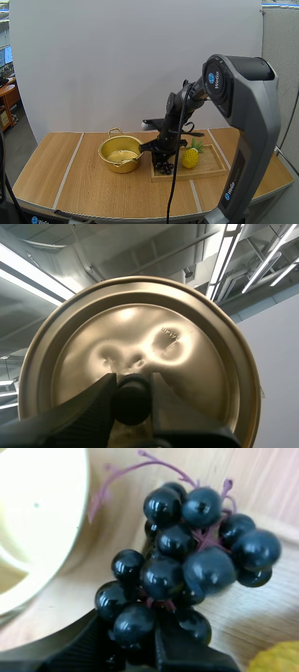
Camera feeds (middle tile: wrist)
The distance from the camera to pixel [281, 387] is 1.3 ft.
Measured from the camera, the closer of pixel [38, 311] and pixel [158, 240] is pixel [158, 240].
From the viewpoint of this photo, pixel [1, 305] is 5.9 ft away.
